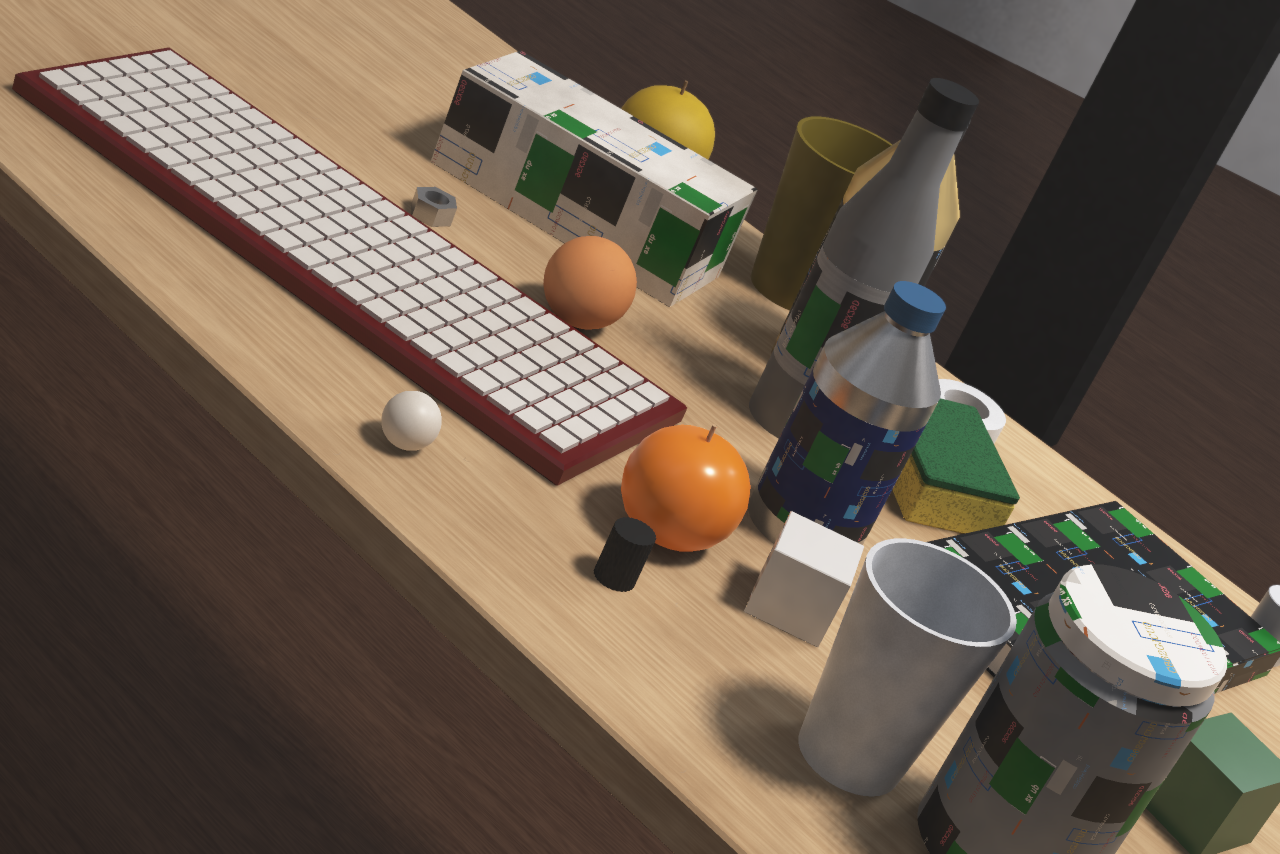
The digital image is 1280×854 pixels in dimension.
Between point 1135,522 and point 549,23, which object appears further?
point 549,23

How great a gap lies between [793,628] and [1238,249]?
10.196 ft

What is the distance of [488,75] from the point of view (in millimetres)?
1360

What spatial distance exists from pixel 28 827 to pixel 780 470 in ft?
2.868

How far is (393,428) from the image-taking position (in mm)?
1079

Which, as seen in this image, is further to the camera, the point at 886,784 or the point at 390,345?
the point at 390,345

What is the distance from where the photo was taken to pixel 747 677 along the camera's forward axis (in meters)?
1.041

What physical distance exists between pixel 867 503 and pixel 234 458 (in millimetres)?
1243

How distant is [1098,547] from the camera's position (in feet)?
4.061

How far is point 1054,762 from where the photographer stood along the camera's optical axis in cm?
91.3

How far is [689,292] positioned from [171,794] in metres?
0.746

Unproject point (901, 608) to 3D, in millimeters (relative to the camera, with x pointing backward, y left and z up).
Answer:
(-1008, -127, -88)

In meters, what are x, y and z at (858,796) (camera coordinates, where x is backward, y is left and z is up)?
(-0.994, -0.104, -0.176)

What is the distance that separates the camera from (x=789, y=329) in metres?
1.236

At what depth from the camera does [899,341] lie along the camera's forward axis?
1.099m

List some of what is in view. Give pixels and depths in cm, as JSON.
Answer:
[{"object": "block", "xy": [1219, 788], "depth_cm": 103.8}]

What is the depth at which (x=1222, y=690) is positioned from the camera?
1.197m

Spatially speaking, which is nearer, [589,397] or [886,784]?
[886,784]
